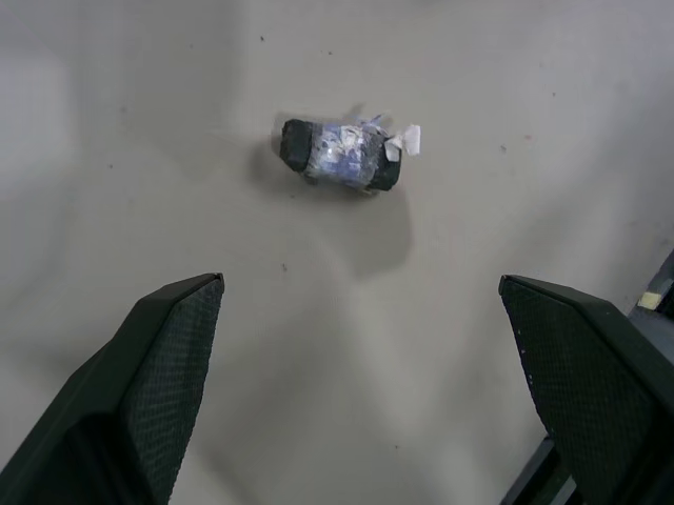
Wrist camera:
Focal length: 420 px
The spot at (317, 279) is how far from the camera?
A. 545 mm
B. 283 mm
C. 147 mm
C.
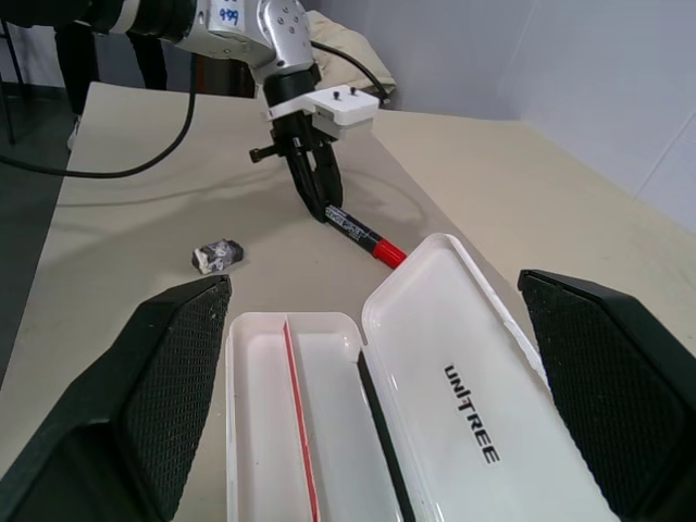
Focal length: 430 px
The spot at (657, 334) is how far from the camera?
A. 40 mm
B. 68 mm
B.
